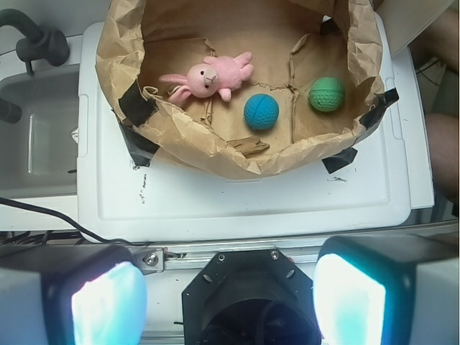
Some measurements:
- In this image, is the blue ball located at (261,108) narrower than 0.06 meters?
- yes
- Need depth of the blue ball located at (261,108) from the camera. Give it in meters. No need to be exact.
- ~0.26 meters
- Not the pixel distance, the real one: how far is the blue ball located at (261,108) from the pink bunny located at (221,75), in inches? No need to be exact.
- ~2 inches
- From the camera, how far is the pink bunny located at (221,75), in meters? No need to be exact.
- ~0.26 meters
